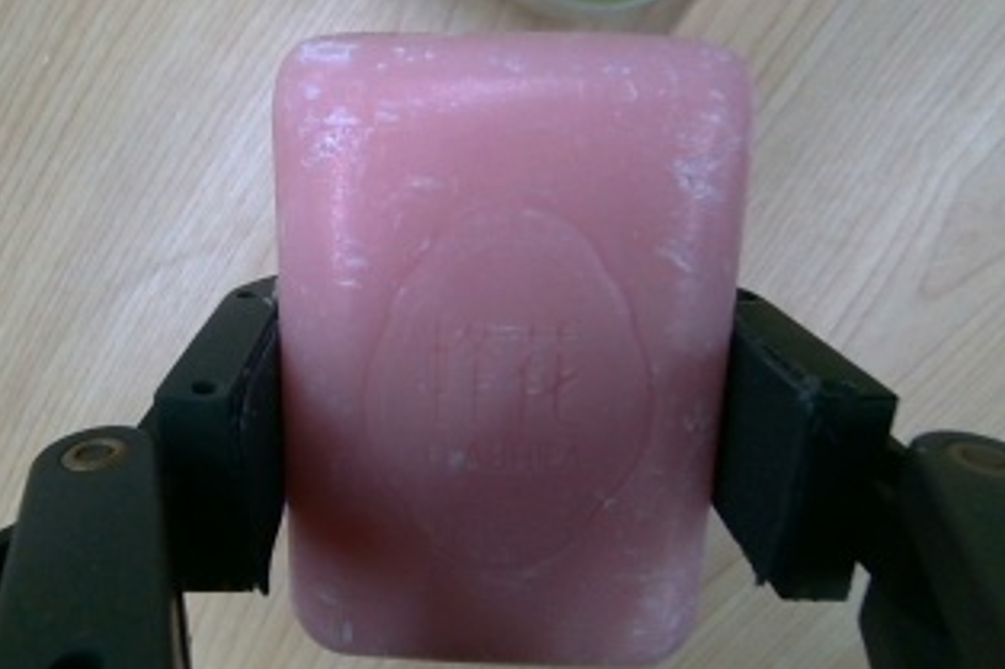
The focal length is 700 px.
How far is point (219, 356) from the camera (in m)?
0.077
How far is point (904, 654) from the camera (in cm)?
6.6
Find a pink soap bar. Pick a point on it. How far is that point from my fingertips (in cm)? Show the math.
Where the fingertips would meet: at (475, 363), depth ~ 11.4 cm
Pink soap bar: at (507, 353), depth ~ 7.3 cm
Ahead = object depth - fingertip depth = 7.3 - 11.4 = -4.1 cm
Right of the fingertips ~ 0.0 cm
Down from the fingertips ~ -0.4 cm
Straight-line distance = sqrt(ahead**2 + right**2 + down**2) = sqrt((-4.1)**2 + 0.0**2 + (-0.4)**2) = 4.1 cm
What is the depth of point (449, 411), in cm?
7.5
